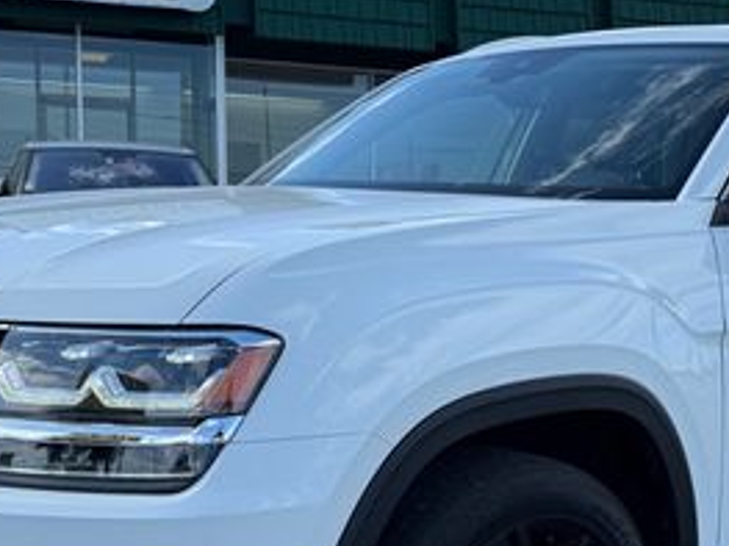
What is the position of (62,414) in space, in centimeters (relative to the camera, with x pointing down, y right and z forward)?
(23, -48, 212)

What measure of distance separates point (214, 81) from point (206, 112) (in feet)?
1.53

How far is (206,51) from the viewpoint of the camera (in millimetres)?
18252

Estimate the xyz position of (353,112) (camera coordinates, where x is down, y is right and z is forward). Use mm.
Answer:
(-527, -28, 4247)

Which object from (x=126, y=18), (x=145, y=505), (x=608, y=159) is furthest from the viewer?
(x=126, y=18)

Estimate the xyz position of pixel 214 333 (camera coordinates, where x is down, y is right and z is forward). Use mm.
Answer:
(101, -239, 2101)

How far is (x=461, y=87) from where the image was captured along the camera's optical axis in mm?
3887

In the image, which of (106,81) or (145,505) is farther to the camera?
(106,81)

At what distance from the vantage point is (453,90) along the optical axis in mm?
3896

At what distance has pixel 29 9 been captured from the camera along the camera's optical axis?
56.2 feet

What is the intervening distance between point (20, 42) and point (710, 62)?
15.7 meters

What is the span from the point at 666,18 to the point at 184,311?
18.3 meters

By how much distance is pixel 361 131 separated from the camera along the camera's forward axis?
3968mm

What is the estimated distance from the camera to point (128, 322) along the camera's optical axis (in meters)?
2.11

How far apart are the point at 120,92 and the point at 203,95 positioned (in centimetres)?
111

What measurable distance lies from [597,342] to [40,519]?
43.6 inches

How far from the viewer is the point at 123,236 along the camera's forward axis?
2414 mm

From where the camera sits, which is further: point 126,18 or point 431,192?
point 126,18

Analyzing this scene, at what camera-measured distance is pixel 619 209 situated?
9.05 feet

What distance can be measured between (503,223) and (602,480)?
0.66 m

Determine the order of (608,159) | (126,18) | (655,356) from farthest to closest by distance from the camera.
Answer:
1. (126,18)
2. (608,159)
3. (655,356)

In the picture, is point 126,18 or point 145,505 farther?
point 126,18

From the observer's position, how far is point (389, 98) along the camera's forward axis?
4.16m
